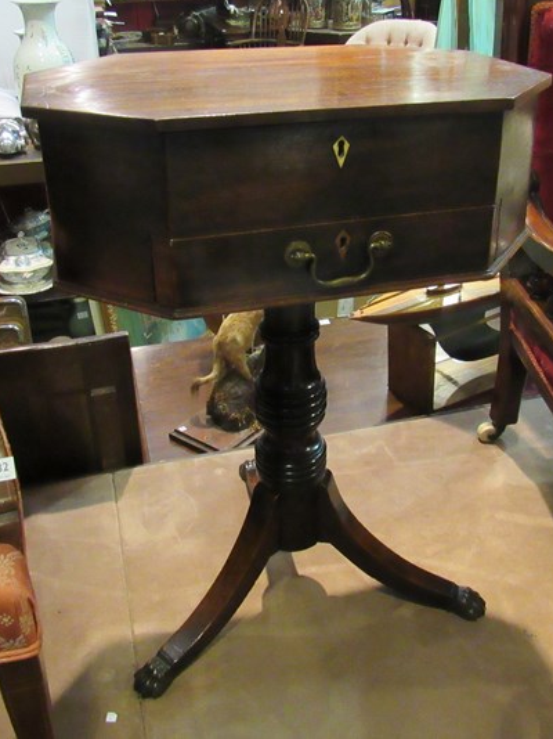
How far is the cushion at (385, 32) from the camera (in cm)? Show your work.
Edges: (348, 38), (435, 43)
True size ≈ 21.2 cm
Size in pixels = √((435 - 348)² + (43 - 38)²) = 87 px
Focal length ≈ 790 px
Distance = focal length × true size / size in pixels = 790 × 21.2 / 87 = 192.5 cm
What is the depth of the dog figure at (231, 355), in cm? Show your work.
Edges: (262, 311), (192, 390)
True size ≈ 23.0 cm
Size in pixels = √((262 - 192)² + (390 - 311)²) = 106 px
Distance = focal length × true size / size in pixels = 790 × 23.0 / 106 = 171.4 cm
